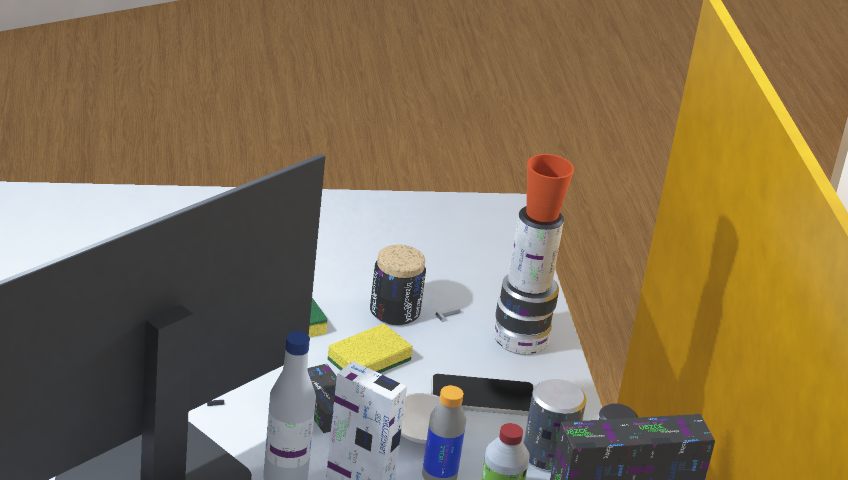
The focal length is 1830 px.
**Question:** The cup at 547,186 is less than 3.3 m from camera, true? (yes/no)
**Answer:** Yes.

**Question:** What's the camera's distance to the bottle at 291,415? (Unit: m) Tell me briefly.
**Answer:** The bottle at 291,415 sits about 2.36 m away.

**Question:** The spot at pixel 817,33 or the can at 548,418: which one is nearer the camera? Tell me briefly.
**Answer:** The can at 548,418 is nearer.

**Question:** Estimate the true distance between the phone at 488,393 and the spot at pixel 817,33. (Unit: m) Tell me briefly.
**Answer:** They're about 3.40 m apart.

